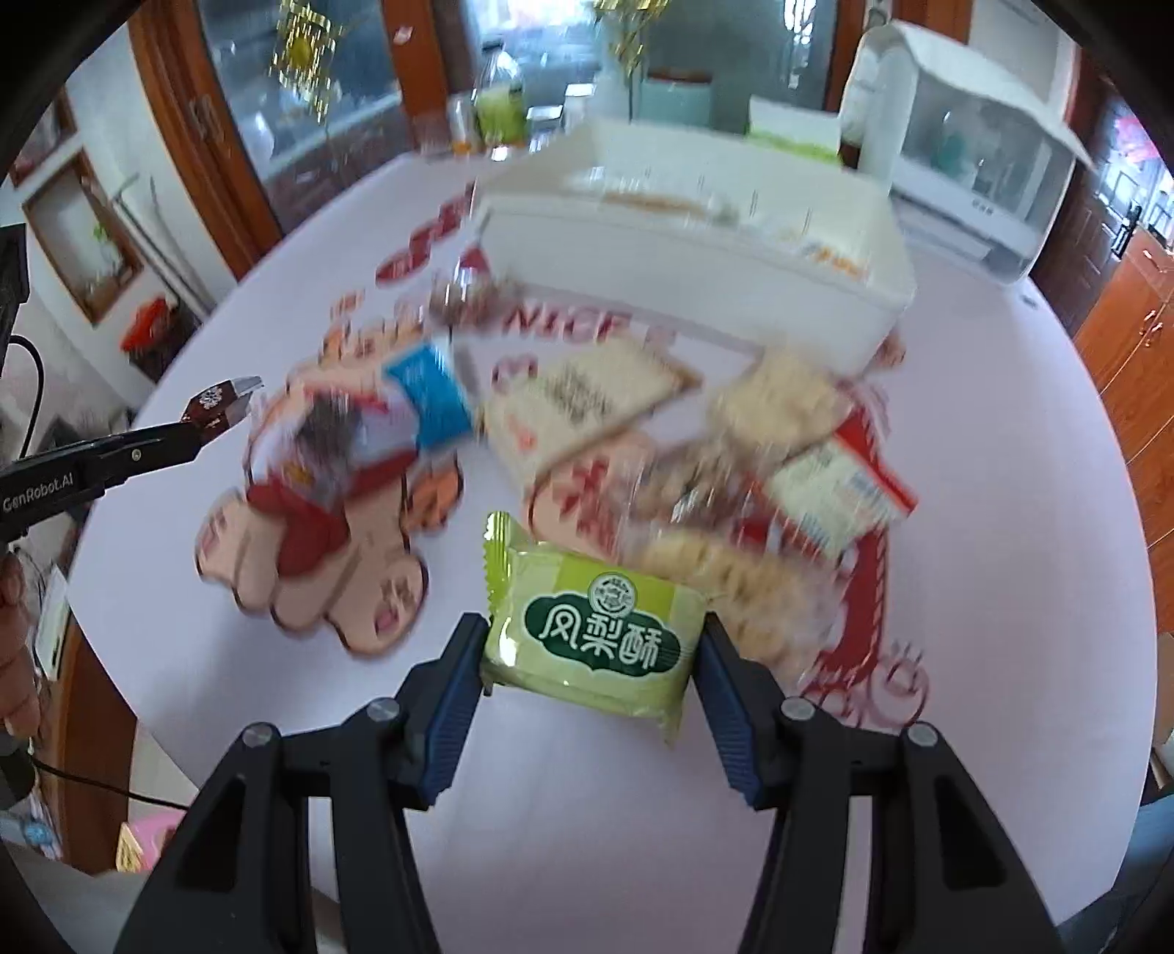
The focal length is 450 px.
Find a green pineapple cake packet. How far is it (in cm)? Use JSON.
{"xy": [594, 624], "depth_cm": 10.8}
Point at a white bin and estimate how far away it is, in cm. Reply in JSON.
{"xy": [689, 242], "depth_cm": 22.5}
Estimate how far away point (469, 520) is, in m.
0.234
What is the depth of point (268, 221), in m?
0.778
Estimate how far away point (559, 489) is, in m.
0.240
